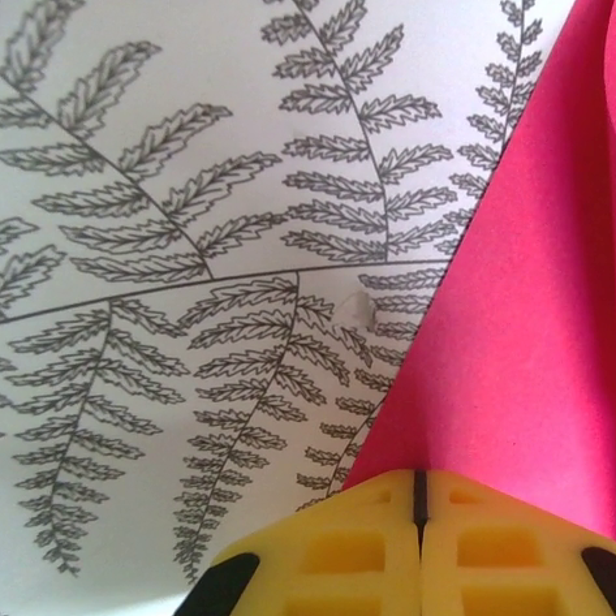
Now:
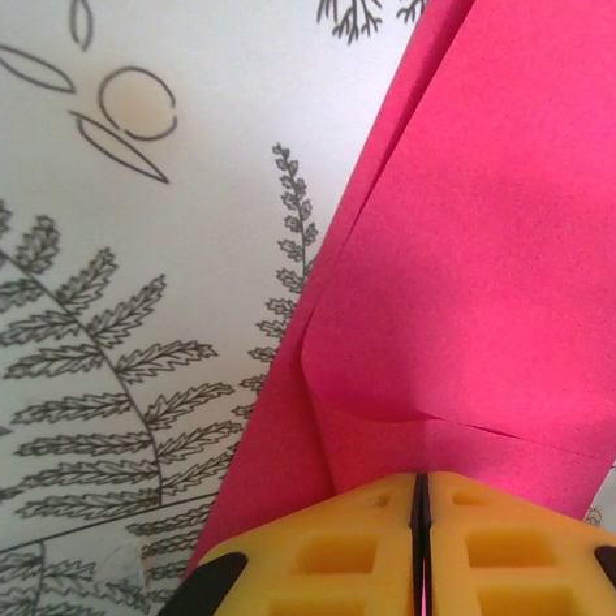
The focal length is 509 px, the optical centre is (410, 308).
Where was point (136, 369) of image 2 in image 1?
[375, 118]
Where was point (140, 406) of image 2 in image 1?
[375, 156]
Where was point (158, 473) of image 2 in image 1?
[386, 228]
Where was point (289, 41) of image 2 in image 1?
out of view
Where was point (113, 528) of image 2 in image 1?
[349, 274]
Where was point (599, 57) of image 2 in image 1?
out of view
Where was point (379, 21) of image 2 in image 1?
out of view
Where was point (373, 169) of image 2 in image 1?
out of view
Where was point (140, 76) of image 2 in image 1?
out of view
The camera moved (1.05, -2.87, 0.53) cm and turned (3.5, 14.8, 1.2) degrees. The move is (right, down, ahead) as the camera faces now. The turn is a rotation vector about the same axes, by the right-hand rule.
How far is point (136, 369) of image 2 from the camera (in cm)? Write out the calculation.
In image 1: (375, 118)
Lens distortion: small
Corrected for the turn = (375, 118) rotated by (-3.5, -14.8, -1.2) degrees = (236, 146)
Parallax in y = 146 - 369 = -223 px
Pixels from centre = 146 - 308 = -162 px
Depth = (focal length * move down - pixels from centre * move ahead) / parallax = (509 * (-2.87) - (-162) * 0.53) / (-223) = (-1460.83 - (-85.86)) / (-223) = -1374.97 / (-223) = 6.2 cm
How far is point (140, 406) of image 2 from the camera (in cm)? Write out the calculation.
In image 1: (375, 156)
Lens distortion: small
Corrected for the turn = (375, 156) rotated by (-3.5, -14.8, -1.2) degrees = (236, 184)
Parallax in y = 184 - 406 = -222 px
Pixels from centre = 184 - 308 = -124 px
Depth = (focal length * move down - pixels from centre * move ahead) / parallax = (509 * (-2.87) - (-124) * 0.53) / (-222) = (-1460.83 - (-65.72)) / (-222) = -1395.11 / (-222) = 6.3 cm
